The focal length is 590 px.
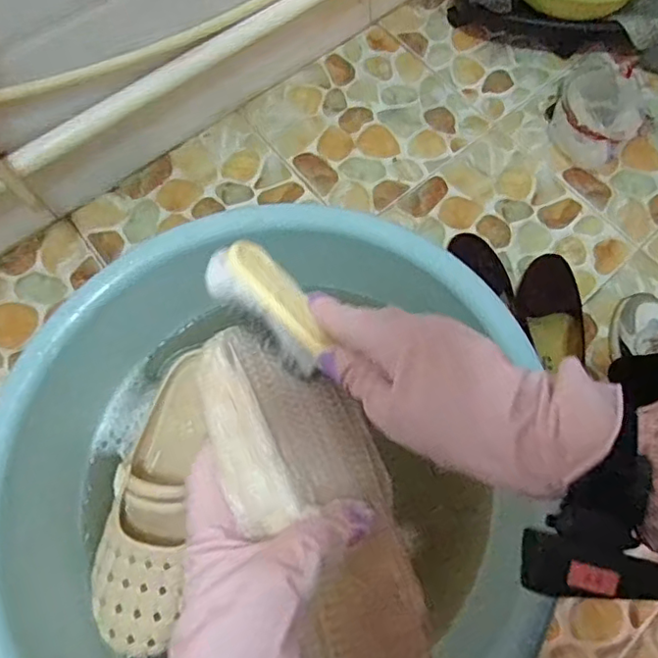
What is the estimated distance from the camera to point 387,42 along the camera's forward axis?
0.956 m

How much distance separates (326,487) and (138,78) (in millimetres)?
709

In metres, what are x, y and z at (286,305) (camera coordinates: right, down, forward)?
(-0.026, -0.016, 0.382)

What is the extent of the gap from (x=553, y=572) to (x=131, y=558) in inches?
14.00

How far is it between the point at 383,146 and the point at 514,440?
2.275ft

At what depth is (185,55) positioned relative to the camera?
2.794ft

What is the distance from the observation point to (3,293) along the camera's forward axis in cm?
89.0

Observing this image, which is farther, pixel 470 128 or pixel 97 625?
pixel 470 128

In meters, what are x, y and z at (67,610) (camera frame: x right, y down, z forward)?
(-0.197, 0.211, 0.522)

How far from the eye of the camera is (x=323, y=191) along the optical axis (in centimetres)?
89.6

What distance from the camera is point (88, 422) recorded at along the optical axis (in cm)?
62.1

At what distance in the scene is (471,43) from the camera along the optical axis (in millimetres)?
932

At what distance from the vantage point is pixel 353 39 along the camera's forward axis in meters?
0.959

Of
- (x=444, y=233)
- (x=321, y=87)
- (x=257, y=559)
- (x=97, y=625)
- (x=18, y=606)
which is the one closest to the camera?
(x=257, y=559)

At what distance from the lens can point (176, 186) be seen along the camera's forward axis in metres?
0.917

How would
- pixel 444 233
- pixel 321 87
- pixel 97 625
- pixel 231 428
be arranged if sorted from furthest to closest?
pixel 321 87
pixel 444 233
pixel 97 625
pixel 231 428

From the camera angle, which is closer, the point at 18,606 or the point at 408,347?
the point at 408,347

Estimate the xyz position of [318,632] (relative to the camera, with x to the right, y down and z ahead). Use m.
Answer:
(-0.003, 0.153, 0.333)

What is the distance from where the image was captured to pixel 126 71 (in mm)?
823

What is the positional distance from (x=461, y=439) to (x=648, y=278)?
0.631 m

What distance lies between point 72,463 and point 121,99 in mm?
508

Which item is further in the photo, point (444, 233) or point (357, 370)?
point (444, 233)

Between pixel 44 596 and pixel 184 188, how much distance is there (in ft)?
1.899
